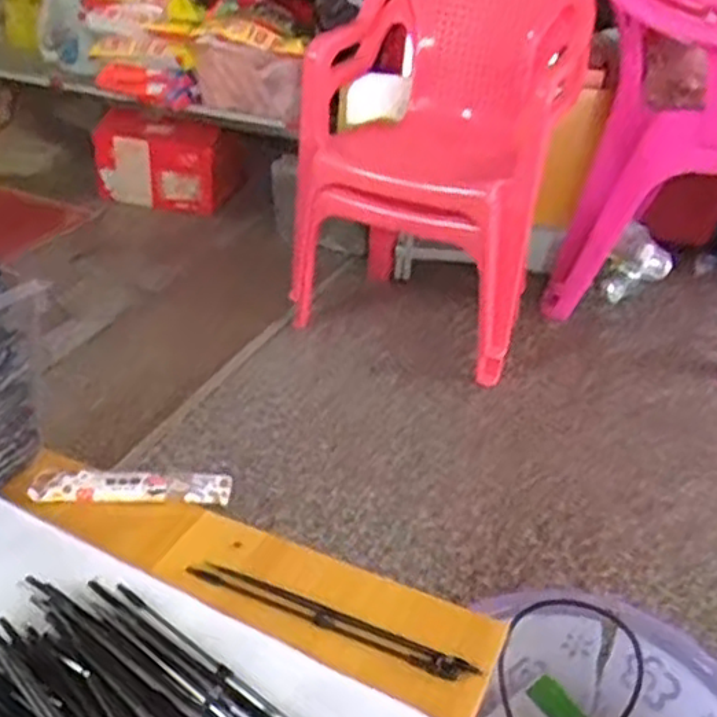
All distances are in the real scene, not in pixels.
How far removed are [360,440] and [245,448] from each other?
0.669 ft

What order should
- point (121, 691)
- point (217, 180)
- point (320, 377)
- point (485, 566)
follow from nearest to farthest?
point (121, 691)
point (485, 566)
point (320, 377)
point (217, 180)

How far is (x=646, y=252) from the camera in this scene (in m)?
1.918

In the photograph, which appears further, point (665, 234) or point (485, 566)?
point (665, 234)

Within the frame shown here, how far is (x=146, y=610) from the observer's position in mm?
462

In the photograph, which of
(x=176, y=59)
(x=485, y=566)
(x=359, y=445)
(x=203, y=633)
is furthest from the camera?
(x=176, y=59)

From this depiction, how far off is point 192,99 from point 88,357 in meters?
0.834

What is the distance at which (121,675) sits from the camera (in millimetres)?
405

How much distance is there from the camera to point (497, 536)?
129.5 cm

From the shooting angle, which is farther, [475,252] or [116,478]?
[475,252]

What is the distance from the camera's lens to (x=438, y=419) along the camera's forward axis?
1532 mm

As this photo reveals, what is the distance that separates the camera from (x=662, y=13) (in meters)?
1.608

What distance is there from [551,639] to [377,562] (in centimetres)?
48.4

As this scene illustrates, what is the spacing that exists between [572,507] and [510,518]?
0.360 ft

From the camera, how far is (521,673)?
30.14 inches

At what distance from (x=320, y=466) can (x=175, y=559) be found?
0.898 m

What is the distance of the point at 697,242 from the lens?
86.77 inches

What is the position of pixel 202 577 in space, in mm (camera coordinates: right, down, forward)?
(-96, 135, 503)

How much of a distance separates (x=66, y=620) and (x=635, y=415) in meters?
1.345

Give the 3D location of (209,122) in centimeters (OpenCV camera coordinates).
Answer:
(-38.6, -60.5, 218.9)

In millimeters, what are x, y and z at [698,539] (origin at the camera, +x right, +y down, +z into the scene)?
(526, 281, 1285)

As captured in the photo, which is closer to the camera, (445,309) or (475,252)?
(475,252)

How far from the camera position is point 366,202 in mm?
1599
